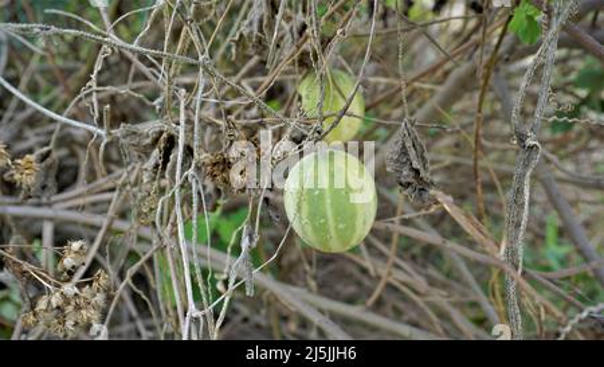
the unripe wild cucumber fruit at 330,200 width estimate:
4.8 cm
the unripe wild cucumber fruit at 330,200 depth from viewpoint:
64.6 cm
